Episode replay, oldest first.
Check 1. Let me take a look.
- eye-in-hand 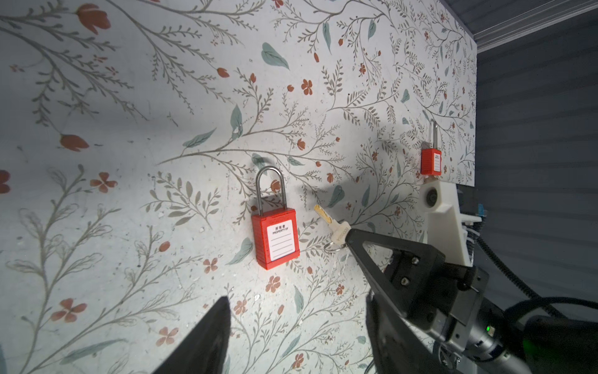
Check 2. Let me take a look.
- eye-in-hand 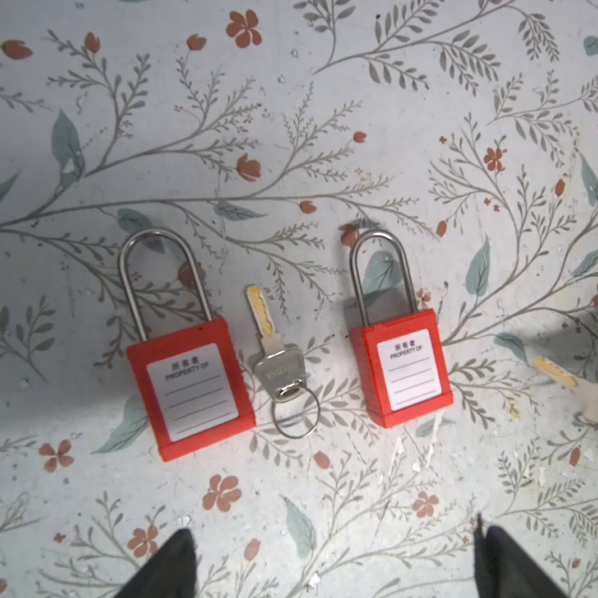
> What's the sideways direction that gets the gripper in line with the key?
Left
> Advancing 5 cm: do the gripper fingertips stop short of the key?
Yes
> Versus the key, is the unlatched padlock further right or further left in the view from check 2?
Left
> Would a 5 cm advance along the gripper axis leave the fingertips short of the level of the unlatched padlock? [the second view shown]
Yes
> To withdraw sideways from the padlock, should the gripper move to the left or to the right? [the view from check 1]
Right
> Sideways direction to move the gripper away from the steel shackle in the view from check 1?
Right
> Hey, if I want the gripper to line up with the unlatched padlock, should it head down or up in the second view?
Up
